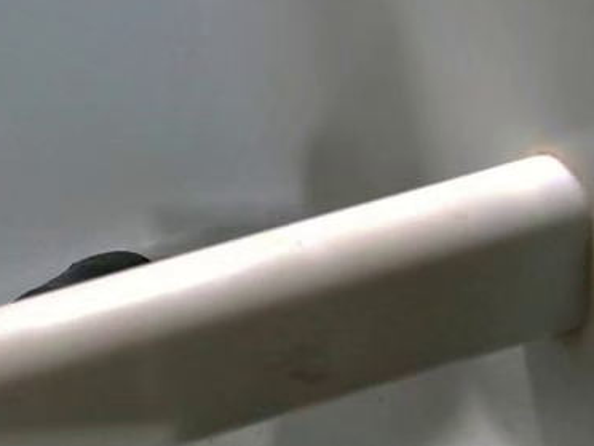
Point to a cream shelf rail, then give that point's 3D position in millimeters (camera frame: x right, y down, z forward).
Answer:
(283, 331), at (-1, 9, 52)

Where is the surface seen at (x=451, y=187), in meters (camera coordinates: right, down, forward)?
(0.013, -0.003, 0.055)

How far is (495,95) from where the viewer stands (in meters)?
0.067

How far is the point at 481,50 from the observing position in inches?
2.69

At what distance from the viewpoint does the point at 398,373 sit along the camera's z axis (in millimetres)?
56

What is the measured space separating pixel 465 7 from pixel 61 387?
0.055 metres

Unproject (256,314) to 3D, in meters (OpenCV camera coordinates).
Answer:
(-0.003, 0.007, 0.051)

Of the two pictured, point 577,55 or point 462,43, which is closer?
point 577,55

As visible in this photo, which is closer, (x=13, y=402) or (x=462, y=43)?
(x=13, y=402)

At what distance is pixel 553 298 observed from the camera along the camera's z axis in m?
0.056

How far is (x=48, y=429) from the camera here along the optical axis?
5.3 cm

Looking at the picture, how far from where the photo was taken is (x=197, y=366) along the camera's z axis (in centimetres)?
5.3

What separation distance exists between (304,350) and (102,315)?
0.053 feet

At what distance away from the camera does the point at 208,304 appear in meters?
0.050

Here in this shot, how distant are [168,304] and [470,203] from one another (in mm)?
25

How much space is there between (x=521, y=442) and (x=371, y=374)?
3.3cm

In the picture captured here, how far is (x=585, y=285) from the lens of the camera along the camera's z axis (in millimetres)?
56
